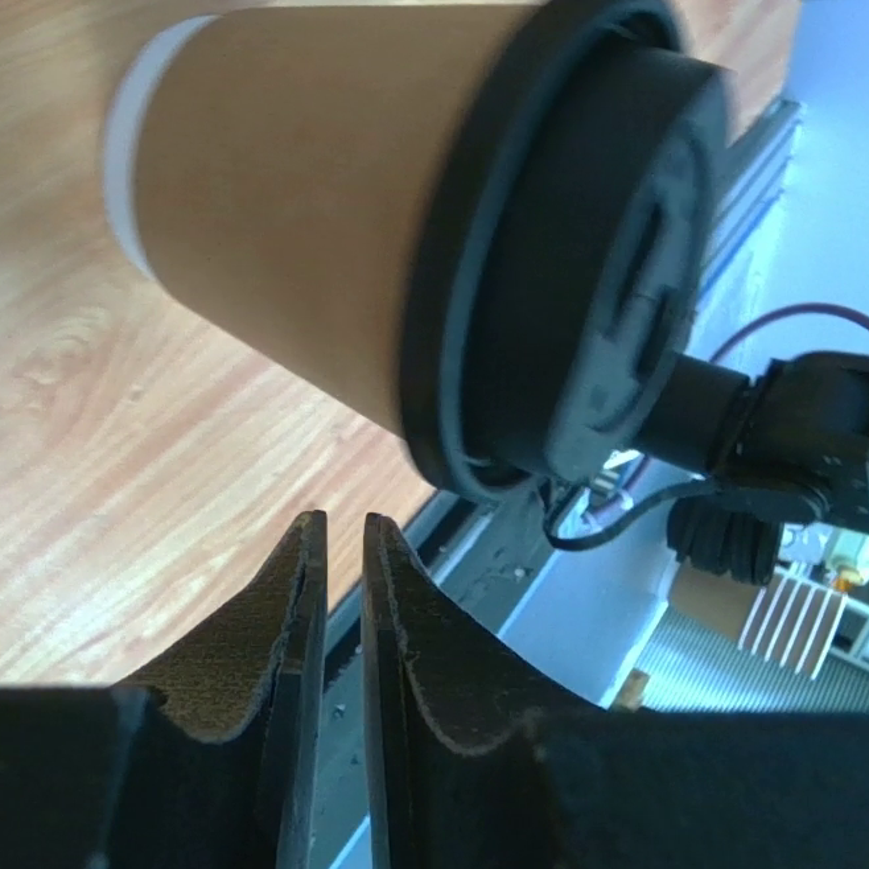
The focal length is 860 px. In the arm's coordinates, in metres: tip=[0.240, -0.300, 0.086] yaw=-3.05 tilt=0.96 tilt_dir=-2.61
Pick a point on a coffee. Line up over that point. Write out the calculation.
Coffee: pixel (325, 200)
Where the gripper would land: (75, 405)
Gap right in the picture ≈ 0.009 m
Gap up in the picture ≈ 0.054 m
Picture right, in the arm's axes = (cos(yaw), sin(yaw)) = (cos(-3.05), sin(-3.05)) = (-0.996, -0.091)
Picture up, in the arm's axes = (-sin(yaw), cos(yaw)) = (0.091, -0.996)
Move = gap right * picture right + gap up * picture up = 0.009 * (-0.996, -0.091) + 0.054 * (0.091, -0.996) = (-0.004, -0.055) m
Goal = tip + move = (0.240, -0.300) + (-0.004, -0.055) = (0.236, -0.355) m
Length of the move = sqrt((-0.004)^2 + (-0.055)^2) = 0.055 m
Lined up already (within 0.02 m)? 0.055 >= 0.02, so no
